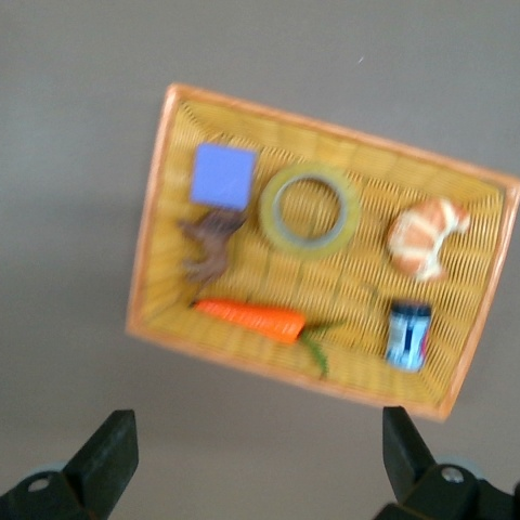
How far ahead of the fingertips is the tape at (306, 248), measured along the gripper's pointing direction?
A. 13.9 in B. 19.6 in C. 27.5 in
A.
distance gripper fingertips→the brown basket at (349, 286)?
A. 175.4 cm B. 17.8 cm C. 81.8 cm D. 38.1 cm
D.
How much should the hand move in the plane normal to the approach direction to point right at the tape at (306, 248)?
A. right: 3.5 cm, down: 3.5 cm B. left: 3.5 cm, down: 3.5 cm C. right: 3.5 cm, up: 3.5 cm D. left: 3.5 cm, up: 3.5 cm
C.
